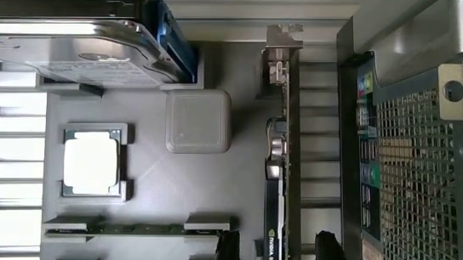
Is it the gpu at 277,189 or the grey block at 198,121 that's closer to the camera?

grey block

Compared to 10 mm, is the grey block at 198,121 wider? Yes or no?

yes

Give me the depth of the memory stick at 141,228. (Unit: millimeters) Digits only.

271

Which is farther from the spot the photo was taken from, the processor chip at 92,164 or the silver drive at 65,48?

processor chip

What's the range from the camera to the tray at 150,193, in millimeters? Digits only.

284

